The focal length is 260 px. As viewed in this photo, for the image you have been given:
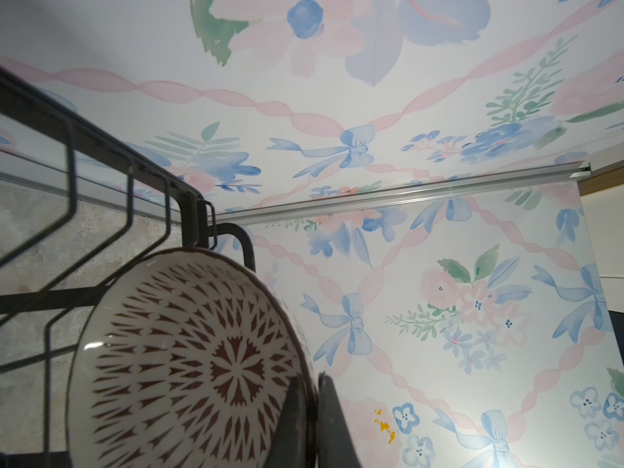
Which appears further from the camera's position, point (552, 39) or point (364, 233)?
point (364, 233)

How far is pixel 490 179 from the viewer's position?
25.34 inches

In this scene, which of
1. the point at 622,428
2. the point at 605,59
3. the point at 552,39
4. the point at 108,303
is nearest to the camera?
the point at 108,303

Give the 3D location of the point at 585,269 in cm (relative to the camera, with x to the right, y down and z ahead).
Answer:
(64.9, 7.9, 61.9)

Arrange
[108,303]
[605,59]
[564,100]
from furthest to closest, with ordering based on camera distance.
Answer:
[564,100], [605,59], [108,303]

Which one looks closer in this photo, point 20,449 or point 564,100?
point 20,449

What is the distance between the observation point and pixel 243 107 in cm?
28.3

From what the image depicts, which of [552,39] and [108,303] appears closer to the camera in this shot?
[108,303]

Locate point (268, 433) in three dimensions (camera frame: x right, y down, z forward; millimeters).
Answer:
(-19, 83, 115)

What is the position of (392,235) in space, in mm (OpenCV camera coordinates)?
(205, 4, 671)

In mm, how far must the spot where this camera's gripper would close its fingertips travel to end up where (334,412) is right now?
23

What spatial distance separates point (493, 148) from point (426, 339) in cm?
42.1

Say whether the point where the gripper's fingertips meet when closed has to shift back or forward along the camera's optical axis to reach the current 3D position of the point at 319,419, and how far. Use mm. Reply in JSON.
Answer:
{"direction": "back", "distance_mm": 24}

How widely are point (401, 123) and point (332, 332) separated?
48.0 cm

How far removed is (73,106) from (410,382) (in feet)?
2.443

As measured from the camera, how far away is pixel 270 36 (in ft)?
0.674

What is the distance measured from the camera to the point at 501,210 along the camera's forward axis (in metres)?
0.654

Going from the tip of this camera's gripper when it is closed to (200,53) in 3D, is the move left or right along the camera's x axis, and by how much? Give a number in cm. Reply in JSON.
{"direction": "left", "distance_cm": 8.9}

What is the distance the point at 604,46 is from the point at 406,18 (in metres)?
0.223

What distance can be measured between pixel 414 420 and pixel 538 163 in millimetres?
635

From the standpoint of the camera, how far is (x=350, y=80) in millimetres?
269

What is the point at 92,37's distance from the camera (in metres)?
0.183

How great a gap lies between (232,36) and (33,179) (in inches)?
11.13

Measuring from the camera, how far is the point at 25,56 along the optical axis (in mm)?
189

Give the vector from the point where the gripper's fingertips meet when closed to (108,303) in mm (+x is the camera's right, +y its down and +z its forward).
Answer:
(-93, -22, 24)

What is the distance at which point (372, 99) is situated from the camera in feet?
1.003

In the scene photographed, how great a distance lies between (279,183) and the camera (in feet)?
1.755
